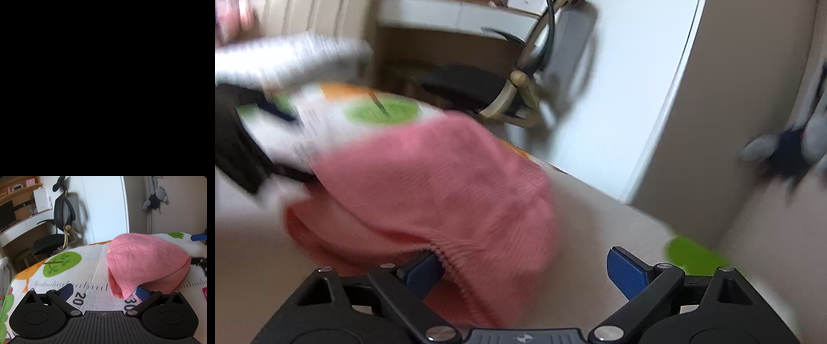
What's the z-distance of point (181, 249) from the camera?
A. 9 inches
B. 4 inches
A
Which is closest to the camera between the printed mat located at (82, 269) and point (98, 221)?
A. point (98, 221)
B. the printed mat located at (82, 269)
B
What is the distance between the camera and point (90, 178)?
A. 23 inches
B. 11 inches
A
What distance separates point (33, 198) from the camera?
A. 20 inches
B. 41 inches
B
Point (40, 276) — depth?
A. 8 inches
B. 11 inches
B
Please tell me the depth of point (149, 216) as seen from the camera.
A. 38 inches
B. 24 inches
A
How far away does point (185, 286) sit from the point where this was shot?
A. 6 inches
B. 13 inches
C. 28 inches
A
